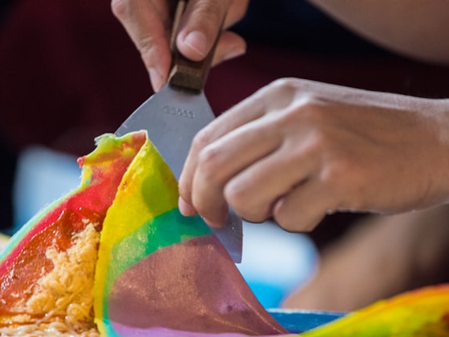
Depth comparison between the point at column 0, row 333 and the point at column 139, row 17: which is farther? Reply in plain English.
The point at column 139, row 17.
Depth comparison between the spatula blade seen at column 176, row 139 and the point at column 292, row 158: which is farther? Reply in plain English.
The spatula blade seen at column 176, row 139.
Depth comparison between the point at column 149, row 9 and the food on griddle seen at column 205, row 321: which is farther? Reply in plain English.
The point at column 149, row 9.
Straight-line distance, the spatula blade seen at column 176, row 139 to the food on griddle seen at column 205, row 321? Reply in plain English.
Around 9.2 cm.
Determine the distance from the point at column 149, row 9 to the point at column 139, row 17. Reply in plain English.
About 0.7 cm, straight-line.
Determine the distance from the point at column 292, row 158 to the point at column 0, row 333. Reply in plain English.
The distance is about 15.4 cm.
